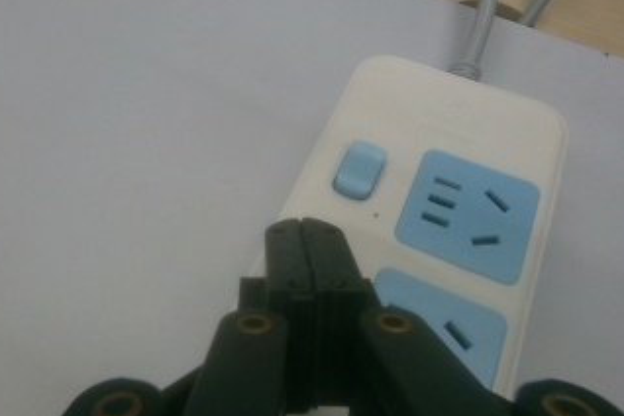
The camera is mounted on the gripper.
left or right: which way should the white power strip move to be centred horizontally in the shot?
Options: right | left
left
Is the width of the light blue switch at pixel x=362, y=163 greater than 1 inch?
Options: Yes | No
No
